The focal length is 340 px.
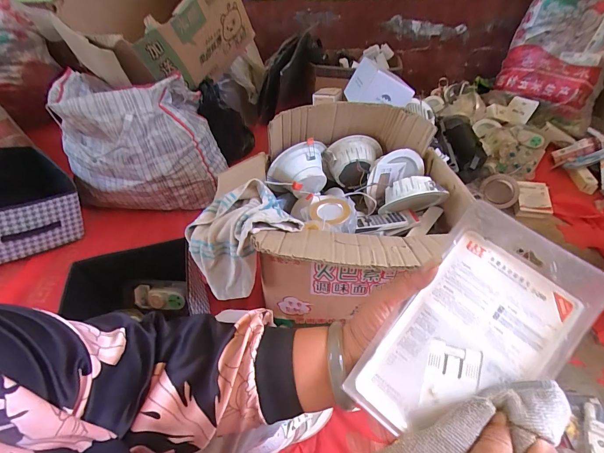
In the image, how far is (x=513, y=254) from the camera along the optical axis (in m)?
0.295

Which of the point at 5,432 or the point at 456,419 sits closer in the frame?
the point at 5,432

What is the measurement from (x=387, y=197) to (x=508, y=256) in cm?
57.1

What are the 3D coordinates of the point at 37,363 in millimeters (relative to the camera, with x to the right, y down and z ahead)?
(-170, 88, 217)

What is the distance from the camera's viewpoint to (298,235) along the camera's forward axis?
25.20 inches

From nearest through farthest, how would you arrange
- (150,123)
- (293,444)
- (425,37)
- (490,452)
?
(490,452) < (293,444) < (150,123) < (425,37)

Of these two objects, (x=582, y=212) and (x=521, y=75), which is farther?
(x=521, y=75)

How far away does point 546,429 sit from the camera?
0.240 m

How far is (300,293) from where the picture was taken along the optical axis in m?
0.804

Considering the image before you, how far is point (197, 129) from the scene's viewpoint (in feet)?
4.052

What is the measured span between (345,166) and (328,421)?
2.008 ft

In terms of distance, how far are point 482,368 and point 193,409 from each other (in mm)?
239

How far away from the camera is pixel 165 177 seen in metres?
1.154

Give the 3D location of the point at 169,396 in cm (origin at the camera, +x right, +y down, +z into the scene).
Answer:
(-11.0, 14.1, 28.0)

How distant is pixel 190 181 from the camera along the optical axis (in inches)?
47.92

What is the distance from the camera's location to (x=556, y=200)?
1297mm

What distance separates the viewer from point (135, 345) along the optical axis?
0.289 metres

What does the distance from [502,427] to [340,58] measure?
1.707 meters

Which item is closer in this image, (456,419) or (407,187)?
(456,419)

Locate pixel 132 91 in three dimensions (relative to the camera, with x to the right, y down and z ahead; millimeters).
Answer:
(-517, -411, 1032)

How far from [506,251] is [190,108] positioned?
1.306m

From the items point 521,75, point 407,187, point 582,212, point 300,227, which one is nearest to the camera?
point 300,227

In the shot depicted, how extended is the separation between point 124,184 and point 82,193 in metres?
0.300
